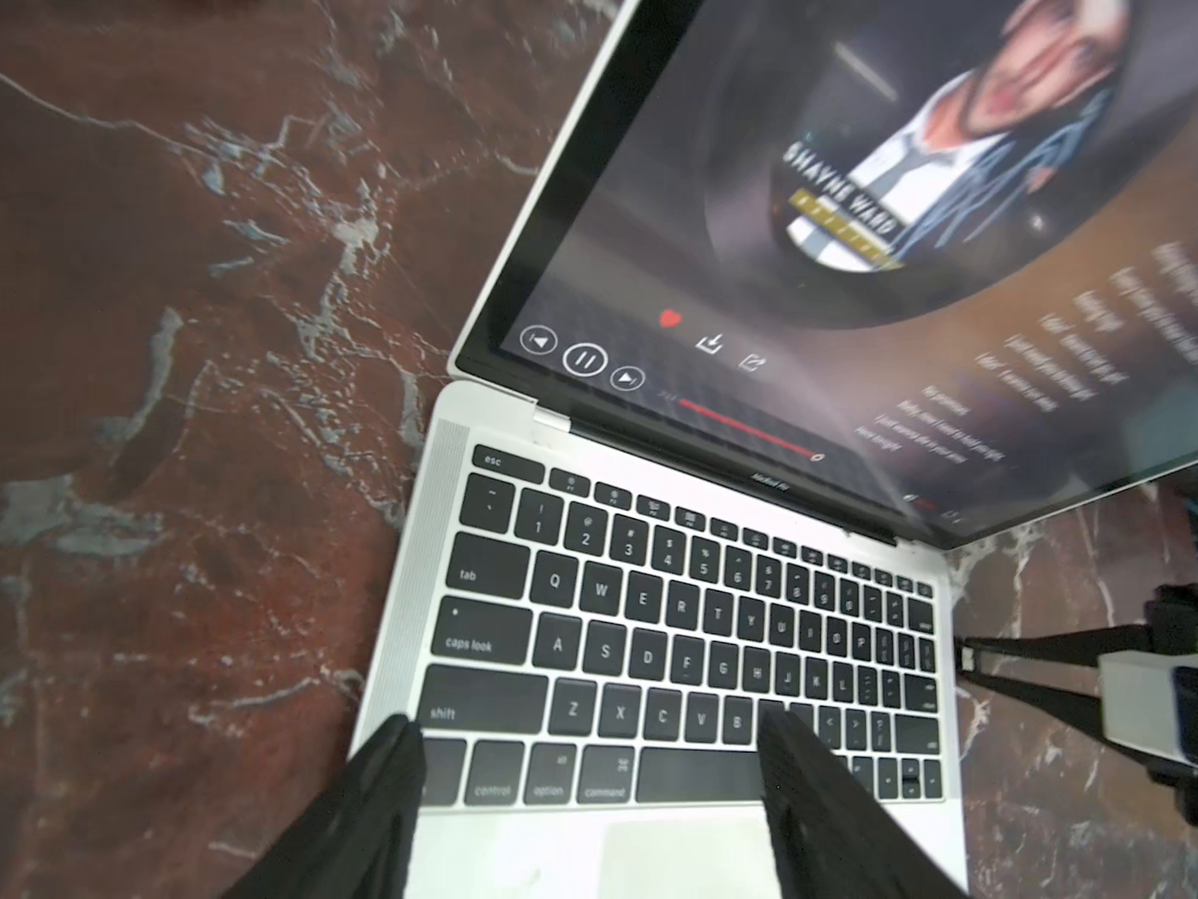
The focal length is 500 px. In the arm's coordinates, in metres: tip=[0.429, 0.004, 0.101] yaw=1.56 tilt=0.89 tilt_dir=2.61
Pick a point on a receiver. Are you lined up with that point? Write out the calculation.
Receiver: at (969, 661)
Where the gripper would land if it went straight down: (468, 681)
Gap right in the image ≈ 0.301 m
Gap up in the image ≈ -0.013 m (measured parallel to the ground, though from here the point appears above the landing spot)
Image right, in the arm's axes = (cos(yaw), sin(yaw)) = (cos(1.56), sin(1.56)) = (0.011, 1.000)
Image up, in the arm's axes = (-sin(yaw), cos(yaw)) = (-1.000, 0.011)
Move = gap right × image right + gap up × image up = 0.301 × (0.011, 1.000) + (-0.013) × (-1.000, 0.011) = (0.016, 0.301) m
Goal = tip + move = (0.429, 0.004) + (0.016, 0.301) = (0.445, 0.305) m
Distance to move = √(0.016² + 0.301²) = 0.301 m
Lined up (within 0.02 m)? 0.301 ≥ 0.02, so no
